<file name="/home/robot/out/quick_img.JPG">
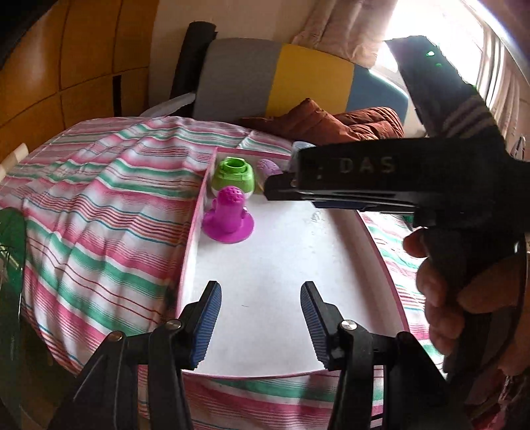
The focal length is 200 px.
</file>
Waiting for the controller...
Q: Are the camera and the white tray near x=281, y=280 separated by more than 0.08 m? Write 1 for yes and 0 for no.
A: 1
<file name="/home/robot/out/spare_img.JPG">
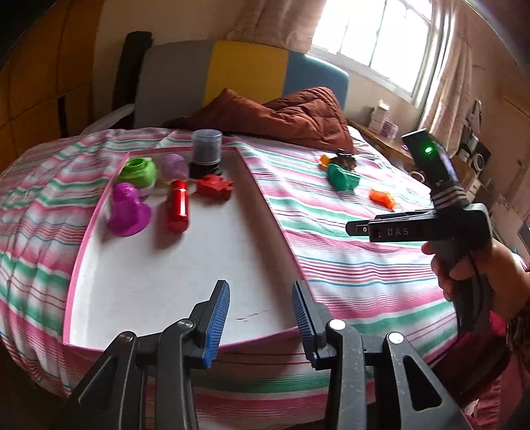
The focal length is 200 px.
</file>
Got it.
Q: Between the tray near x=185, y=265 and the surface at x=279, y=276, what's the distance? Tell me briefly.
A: Around 0.088 m.
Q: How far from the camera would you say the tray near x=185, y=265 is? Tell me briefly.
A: The camera is 0.177 m from the tray near x=185, y=265.
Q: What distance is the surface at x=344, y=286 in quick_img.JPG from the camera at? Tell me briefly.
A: Somewhere near 0.190 m.
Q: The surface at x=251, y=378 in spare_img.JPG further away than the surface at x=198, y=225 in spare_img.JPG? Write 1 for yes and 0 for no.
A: 0
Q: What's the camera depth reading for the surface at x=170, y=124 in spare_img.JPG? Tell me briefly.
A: About 0.456 m.
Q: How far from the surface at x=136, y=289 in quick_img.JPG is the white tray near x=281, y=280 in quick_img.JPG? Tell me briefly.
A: I'd say 0.132 m.
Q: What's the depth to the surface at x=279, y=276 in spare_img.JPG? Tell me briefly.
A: The surface at x=279, y=276 in spare_img.JPG sits about 0.187 m away.
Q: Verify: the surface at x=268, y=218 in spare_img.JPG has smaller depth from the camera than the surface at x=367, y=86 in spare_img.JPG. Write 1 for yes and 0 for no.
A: 1
